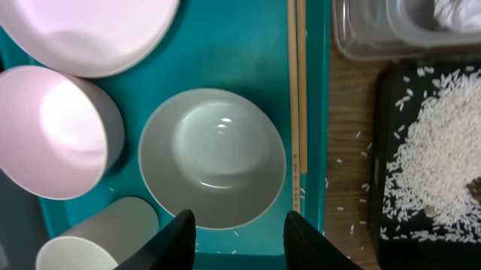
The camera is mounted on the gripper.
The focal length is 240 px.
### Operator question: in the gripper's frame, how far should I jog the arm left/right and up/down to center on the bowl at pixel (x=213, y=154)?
left: 26mm, down: 47mm

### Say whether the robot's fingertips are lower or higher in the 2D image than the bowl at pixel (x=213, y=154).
lower

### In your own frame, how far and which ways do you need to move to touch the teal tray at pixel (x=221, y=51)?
left: 16mm, up: 48mm, forward: 158mm

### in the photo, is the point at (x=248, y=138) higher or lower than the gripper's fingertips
higher

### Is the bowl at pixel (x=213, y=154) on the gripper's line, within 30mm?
no

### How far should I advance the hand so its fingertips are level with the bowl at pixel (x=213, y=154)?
138mm

